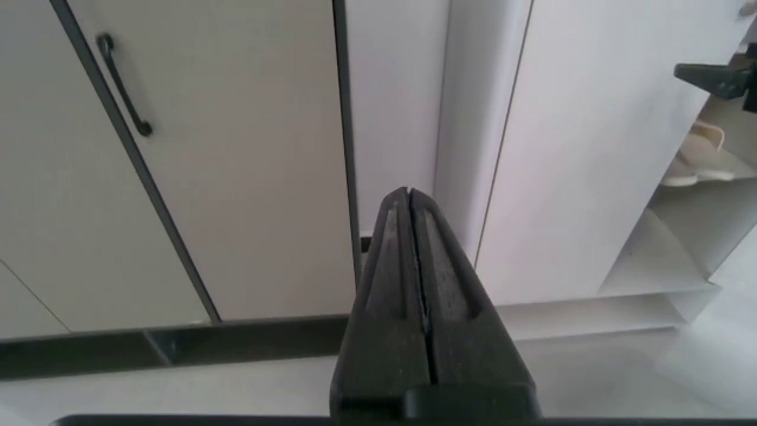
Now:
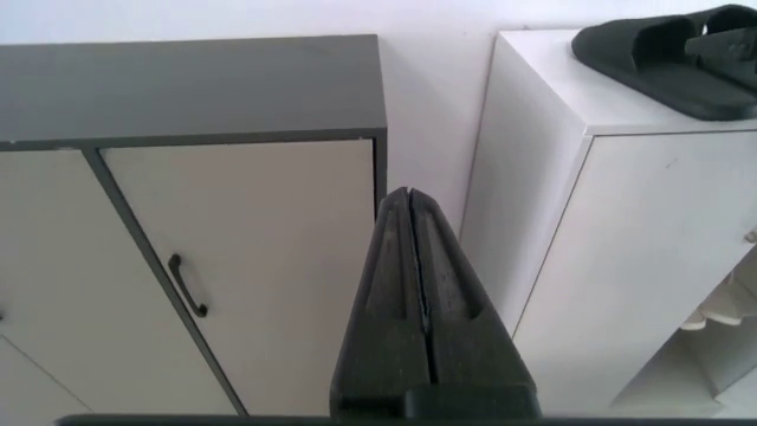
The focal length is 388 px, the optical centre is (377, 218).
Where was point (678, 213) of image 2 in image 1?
out of view
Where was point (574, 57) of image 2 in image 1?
out of view
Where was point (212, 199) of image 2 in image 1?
out of view
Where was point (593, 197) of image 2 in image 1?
out of view
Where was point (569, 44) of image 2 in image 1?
out of view
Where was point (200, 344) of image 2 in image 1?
[146, 178]
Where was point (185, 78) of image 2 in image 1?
out of view
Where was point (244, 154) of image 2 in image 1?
out of view
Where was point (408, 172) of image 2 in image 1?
[383, 30]
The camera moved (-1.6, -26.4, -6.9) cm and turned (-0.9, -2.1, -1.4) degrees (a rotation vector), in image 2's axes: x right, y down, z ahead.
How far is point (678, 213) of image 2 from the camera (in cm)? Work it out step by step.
Match in image 1: out of view, so can't triangulate
Depth by eye ≈ 45.6 cm
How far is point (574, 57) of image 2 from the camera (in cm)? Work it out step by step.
Match in image 1: out of view, so can't triangulate
Depth by eye ≈ 50.7 cm
